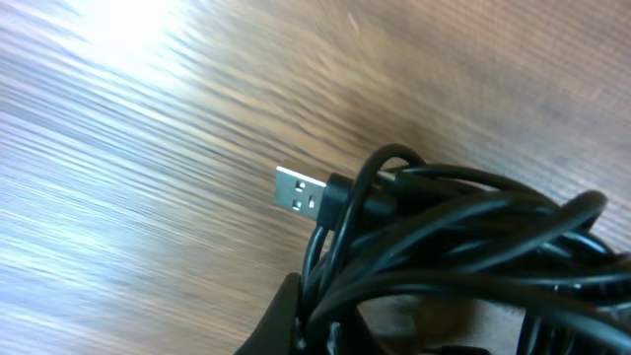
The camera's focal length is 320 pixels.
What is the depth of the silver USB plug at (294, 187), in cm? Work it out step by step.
Physical size ~ 1.5 cm
Edge pixels: (276, 182), (323, 196)
Size in the image = sqrt((323 - 276)**2 + (196 - 182)**2) = 49 px
Depth = focal length * physical size / size in the image = 320 * 1.5 / 49 = 9.8 cm
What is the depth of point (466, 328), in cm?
12.2
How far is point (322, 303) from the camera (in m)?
0.074
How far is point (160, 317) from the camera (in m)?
0.116
